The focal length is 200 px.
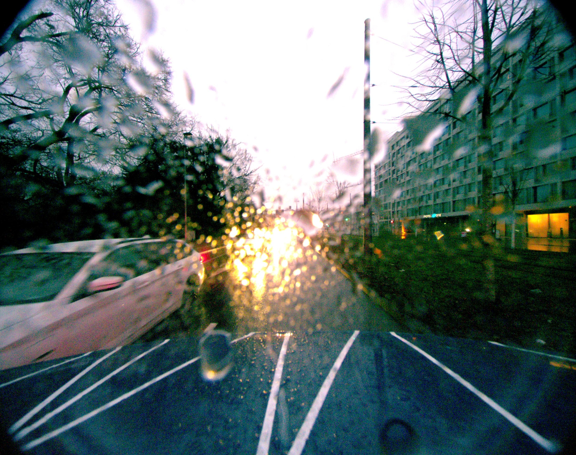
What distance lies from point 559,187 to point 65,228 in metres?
47.9

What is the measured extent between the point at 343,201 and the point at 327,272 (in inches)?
285

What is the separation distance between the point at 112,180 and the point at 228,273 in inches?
576

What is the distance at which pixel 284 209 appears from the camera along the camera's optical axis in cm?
5875

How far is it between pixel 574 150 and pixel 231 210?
4421 centimetres

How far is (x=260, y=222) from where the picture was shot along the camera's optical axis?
65425 millimetres

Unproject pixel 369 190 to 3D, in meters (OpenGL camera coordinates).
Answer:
(3.27, 1.59, -8.19)

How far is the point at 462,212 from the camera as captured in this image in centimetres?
4124

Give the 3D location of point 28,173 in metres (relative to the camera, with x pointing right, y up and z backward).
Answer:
(-18.37, 3.98, -14.24)

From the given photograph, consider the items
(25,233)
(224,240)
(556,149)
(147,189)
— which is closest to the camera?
(25,233)

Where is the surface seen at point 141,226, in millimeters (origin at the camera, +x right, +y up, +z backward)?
(-8754, 189, -12015)

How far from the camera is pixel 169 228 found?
62.7ft

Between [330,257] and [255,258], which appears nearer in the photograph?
[330,257]

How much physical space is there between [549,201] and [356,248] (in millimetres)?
32952

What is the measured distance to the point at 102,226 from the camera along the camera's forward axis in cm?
1036

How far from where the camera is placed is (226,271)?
8577 millimetres

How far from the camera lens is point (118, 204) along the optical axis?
1051 centimetres

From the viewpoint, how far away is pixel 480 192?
1477 inches

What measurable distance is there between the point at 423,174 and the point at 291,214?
1457 inches

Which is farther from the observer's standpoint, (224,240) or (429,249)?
(224,240)

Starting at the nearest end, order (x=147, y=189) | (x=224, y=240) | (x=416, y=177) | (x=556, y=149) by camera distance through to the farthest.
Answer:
(x=147, y=189) → (x=224, y=240) → (x=556, y=149) → (x=416, y=177)

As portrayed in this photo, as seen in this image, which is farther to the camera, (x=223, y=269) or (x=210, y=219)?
(x=210, y=219)

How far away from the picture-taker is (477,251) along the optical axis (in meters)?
12.5
